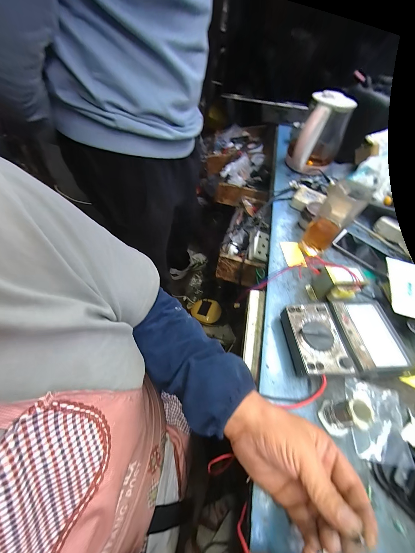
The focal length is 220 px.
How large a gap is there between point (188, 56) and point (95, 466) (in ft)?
1.791

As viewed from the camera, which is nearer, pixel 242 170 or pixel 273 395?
pixel 273 395

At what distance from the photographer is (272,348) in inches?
13.87

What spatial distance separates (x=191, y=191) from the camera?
637mm

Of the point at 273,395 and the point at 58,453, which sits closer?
the point at 58,453

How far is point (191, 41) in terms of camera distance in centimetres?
32.1

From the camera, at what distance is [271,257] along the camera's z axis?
48.0cm

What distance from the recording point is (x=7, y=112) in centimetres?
34.6

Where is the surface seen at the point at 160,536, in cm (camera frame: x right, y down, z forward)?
(-7.4, 41.2, 34.2)

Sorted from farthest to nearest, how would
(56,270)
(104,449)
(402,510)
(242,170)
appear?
(242,170) → (402,510) → (104,449) → (56,270)

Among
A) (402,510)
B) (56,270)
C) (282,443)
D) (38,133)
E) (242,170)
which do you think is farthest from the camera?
(242,170)

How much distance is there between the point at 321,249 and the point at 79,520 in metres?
0.540

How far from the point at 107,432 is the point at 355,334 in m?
0.348

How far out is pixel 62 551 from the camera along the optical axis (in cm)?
18.2

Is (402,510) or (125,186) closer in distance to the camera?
(402,510)

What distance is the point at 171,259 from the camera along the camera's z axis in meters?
1.283

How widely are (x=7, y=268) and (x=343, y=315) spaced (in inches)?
16.14

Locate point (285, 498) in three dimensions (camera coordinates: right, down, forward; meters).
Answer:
(0.083, 0.236, 0.230)

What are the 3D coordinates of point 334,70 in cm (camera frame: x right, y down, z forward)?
(60.8, -98.7, 103.6)

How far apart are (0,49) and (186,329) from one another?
0.393 m

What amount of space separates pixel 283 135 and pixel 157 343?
100.3 centimetres

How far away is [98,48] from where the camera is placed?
0.929 feet

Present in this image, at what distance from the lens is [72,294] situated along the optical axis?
0.579ft
